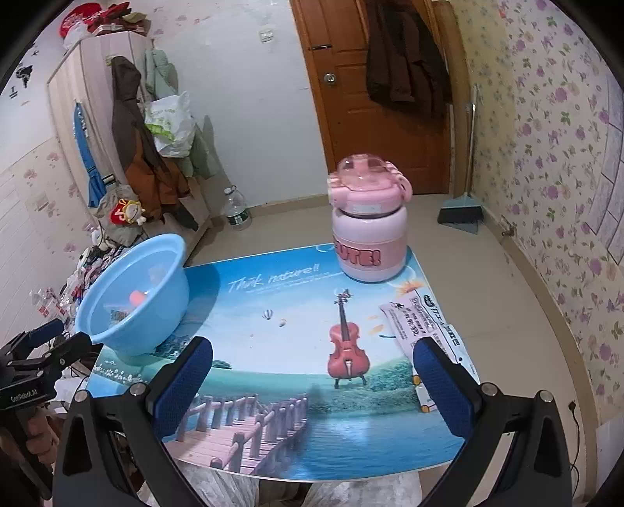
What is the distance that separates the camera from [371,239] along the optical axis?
0.901ft

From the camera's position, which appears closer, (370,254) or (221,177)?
(370,254)

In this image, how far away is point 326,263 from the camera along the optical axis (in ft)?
1.252

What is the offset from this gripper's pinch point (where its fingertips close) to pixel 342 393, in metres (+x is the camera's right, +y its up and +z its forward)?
(0.029, -0.091, 0.086)

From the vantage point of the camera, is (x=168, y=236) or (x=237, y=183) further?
(x=237, y=183)

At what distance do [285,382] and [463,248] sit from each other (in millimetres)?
1222

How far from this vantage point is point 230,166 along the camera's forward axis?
153.4cm

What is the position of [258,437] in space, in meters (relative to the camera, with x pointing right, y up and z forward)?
(-0.054, -0.169, 0.189)

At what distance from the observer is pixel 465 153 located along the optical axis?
1.143 metres

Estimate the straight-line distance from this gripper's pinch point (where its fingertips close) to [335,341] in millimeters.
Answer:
148

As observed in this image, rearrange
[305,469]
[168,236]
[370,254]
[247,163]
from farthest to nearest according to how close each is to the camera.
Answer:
[247,163], [168,236], [370,254], [305,469]

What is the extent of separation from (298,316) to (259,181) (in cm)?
151.9

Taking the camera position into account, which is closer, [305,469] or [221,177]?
[305,469]

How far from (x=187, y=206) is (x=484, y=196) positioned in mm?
1954

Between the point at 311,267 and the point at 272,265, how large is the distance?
0.071m

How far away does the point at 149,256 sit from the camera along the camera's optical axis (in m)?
0.394

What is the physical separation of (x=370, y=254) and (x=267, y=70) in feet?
4.852

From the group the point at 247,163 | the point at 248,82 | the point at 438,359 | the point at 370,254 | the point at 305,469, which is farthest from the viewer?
the point at 247,163

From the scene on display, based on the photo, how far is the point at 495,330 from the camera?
71.7cm

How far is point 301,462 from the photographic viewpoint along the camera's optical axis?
0.538 feet

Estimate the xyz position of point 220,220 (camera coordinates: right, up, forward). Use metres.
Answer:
(-0.755, 0.377, 1.811)

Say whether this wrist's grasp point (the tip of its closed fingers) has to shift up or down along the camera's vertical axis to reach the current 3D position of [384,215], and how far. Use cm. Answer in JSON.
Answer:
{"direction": "up", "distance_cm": 9.7}

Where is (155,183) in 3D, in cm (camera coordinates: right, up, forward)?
(-78.7, 42.0, 95.1)

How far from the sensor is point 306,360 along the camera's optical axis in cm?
25.4

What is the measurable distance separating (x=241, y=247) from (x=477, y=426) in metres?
1.571

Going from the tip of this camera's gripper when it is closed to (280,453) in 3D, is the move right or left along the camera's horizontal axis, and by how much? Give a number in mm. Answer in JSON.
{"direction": "left", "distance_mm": 31}

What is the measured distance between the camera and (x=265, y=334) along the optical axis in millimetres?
293
